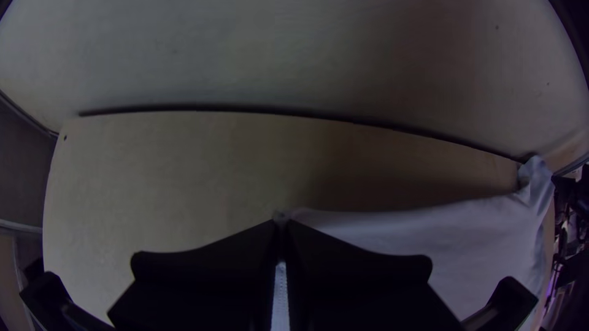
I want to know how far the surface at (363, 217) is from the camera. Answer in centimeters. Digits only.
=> 16.0
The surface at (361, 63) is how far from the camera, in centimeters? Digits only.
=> 13.9
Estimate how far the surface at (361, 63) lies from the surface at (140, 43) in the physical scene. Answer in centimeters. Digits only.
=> 17.3
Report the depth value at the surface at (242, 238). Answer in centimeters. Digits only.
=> 7.2
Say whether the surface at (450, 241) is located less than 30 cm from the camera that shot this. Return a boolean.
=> True
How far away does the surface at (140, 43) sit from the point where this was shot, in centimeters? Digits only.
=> 11.6
